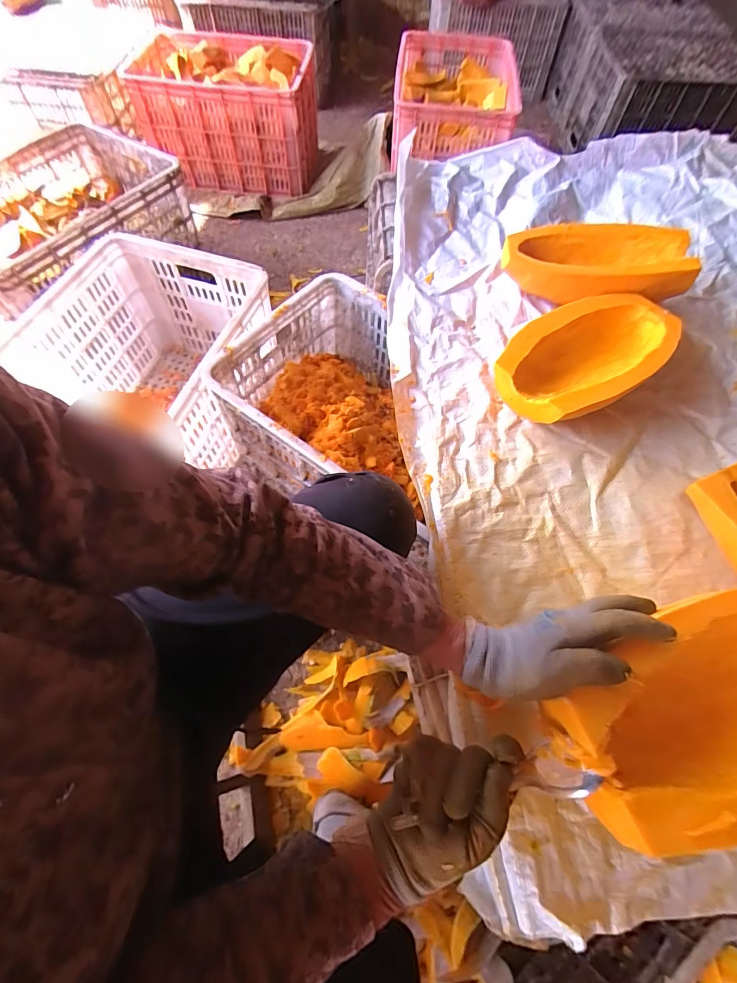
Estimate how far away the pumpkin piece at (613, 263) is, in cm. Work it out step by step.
Edge pixels: (501, 267), (701, 262)
Real size ≈ 30.0 cm
Apparent size = √((701 − 501)² + (267 − 262)²) = 200 px
Focal length ≈ 420 px
Distance from the camera = focal length × real size ÷ apparent size = 420 × 30.0 ÷ 200 = 63.0 cm
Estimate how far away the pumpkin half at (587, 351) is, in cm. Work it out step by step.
Edge pixels: (500, 399), (671, 313)
Real size ≈ 25.8 cm
Apparent size = √((671 − 500)² + (399 − 313)²) = 191 px
Distance from the camera = focal length × real size ÷ apparent size = 420 × 25.8 ÷ 191 = 56.7 cm
